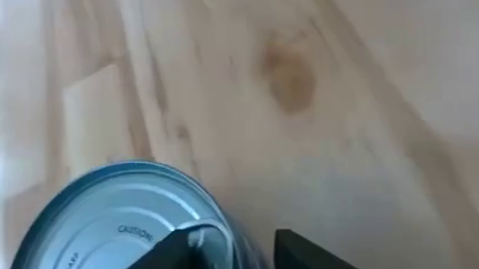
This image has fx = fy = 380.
The lateral and vertical move bringing the gripper in line with the silver-lidded tuna tin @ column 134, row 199 is 3.0 cm left and 1.4 cm up.
From the lens, the silver-lidded tuna tin is about 11.0 cm away.
